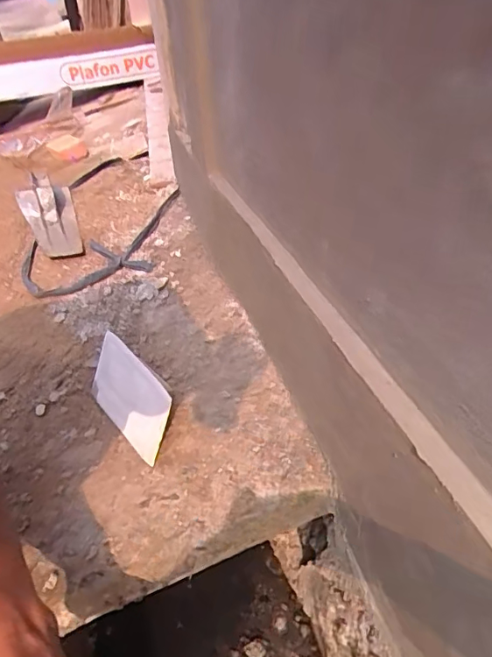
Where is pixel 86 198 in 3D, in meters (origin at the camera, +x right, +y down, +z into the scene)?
(-0.315, -0.256, 0.991)

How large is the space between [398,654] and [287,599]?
49.6cm

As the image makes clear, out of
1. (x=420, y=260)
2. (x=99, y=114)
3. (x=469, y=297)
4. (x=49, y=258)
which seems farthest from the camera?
(x=99, y=114)

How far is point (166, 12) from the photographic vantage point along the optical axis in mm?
734

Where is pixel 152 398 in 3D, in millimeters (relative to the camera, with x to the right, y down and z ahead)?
(-94, 70, 505)

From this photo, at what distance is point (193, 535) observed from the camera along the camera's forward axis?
0.44 metres

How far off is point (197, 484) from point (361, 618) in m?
0.18

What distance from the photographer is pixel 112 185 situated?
1.02 meters

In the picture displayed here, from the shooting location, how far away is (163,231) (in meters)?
0.86

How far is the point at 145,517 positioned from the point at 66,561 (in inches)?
3.19

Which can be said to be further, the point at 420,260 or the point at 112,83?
the point at 112,83

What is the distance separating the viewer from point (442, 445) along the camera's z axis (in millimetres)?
281

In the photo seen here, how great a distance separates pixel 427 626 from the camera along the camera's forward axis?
0.33 metres

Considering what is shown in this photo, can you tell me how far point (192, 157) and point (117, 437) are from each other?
43.3cm

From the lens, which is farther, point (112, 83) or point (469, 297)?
point (112, 83)

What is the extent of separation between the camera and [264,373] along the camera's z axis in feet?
1.86

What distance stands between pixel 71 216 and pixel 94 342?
0.34 m

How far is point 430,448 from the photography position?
28.3cm

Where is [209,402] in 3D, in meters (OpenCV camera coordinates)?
(-0.040, 0.081, 0.554)

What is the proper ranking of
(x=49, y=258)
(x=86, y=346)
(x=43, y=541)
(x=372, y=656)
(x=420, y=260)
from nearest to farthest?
(x=420, y=260) < (x=372, y=656) < (x=43, y=541) < (x=86, y=346) < (x=49, y=258)

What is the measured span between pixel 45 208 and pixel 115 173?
0.776 ft

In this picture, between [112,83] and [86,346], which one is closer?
[86,346]

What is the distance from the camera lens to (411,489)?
1.001 ft
